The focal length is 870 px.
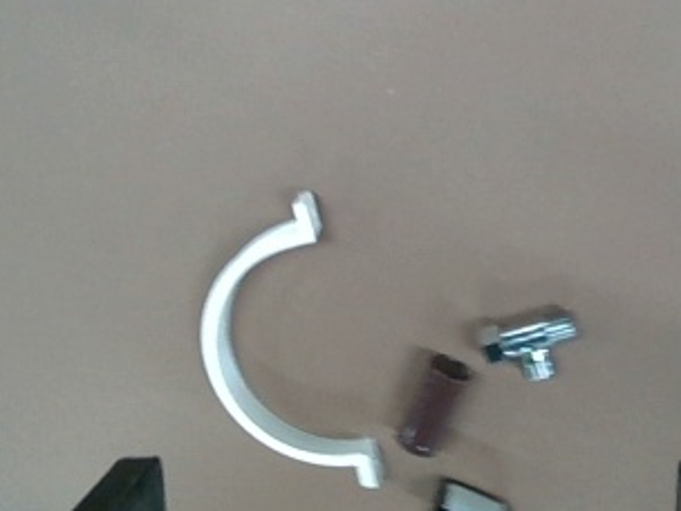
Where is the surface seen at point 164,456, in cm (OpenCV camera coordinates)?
(-12.0, 13.9, 64.6)

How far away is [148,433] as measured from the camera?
643 mm

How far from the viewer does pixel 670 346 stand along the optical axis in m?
0.546

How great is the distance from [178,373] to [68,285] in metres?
0.094

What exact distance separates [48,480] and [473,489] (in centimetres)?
30.5

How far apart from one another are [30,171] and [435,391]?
11.90 inches

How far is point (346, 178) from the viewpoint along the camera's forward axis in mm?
559

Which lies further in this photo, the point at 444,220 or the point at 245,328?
the point at 245,328

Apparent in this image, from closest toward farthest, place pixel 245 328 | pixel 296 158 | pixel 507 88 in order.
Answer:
1. pixel 507 88
2. pixel 296 158
3. pixel 245 328

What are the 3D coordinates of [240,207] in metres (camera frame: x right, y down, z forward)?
(-0.063, -0.032, 0.580)

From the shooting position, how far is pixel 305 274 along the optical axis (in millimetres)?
584

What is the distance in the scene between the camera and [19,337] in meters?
0.642

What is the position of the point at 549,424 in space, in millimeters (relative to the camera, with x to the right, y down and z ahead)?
(141, 114, 579)

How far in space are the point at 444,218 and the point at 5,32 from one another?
30.4cm

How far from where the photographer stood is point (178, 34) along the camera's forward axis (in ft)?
1.822

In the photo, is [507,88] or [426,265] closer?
[507,88]

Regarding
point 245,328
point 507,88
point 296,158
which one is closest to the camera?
point 507,88

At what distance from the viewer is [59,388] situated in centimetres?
64.7

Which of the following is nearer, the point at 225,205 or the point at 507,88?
the point at 507,88

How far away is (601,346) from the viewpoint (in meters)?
0.556

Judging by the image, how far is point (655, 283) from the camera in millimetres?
536

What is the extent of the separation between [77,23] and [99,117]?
0.198 ft

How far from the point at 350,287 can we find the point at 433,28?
0.177m
